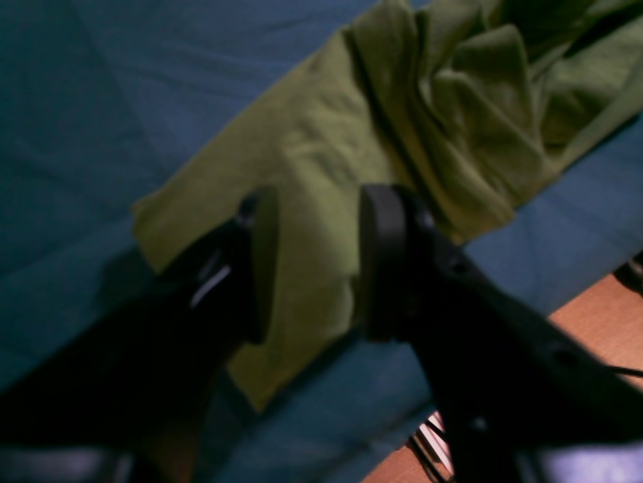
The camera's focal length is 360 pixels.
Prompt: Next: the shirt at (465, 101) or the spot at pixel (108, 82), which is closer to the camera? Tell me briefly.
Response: That's the shirt at (465, 101).

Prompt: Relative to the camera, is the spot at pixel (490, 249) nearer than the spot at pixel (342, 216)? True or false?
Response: False

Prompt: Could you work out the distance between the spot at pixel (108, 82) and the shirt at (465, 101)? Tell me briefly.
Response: That's roughly 19.2 cm.

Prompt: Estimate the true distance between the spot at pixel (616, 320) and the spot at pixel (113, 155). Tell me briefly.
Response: About 129.1 cm apart.

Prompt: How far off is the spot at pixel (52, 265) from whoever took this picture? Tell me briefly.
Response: Depth: 19.2 cm.

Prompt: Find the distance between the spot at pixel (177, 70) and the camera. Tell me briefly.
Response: 21.1 cm or so.

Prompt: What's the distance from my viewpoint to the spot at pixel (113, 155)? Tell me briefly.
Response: Maybe 20.2 cm.

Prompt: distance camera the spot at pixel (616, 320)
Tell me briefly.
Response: Approximately 101.5 cm.

